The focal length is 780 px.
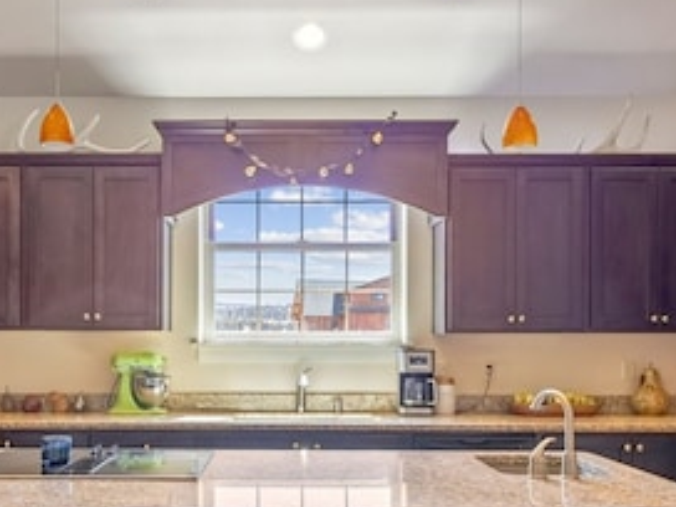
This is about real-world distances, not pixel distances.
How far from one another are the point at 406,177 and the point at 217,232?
132cm

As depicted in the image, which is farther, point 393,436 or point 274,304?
point 274,304

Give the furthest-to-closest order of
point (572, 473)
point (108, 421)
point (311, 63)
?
1. point (311, 63)
2. point (108, 421)
3. point (572, 473)

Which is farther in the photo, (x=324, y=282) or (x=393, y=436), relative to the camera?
(x=324, y=282)

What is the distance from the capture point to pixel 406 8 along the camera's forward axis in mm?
4449

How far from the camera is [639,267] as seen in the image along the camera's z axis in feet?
15.1

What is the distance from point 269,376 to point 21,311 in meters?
1.52

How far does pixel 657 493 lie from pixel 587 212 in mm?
2593

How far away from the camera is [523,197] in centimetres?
461

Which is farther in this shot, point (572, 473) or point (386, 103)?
point (386, 103)

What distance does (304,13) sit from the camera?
4.44 metres

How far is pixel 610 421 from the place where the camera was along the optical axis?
14.1ft

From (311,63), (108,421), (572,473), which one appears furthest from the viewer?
(311,63)

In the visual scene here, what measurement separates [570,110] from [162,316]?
2.77 meters

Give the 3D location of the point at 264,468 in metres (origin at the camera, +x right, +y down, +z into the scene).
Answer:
(-0.25, 0.73, 2.56)

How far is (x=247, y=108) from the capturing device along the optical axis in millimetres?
4948

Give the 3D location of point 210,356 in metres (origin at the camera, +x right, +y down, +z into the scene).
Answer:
(-0.80, 0.64, 4.74)

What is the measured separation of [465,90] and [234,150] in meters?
1.57

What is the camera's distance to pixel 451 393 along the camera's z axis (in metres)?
4.56

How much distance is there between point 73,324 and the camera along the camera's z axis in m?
4.36

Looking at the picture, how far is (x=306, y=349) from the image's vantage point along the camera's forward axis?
4.80 metres

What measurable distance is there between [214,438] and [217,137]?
5.29 ft

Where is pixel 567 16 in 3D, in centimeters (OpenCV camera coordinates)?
(123, -126, 456)
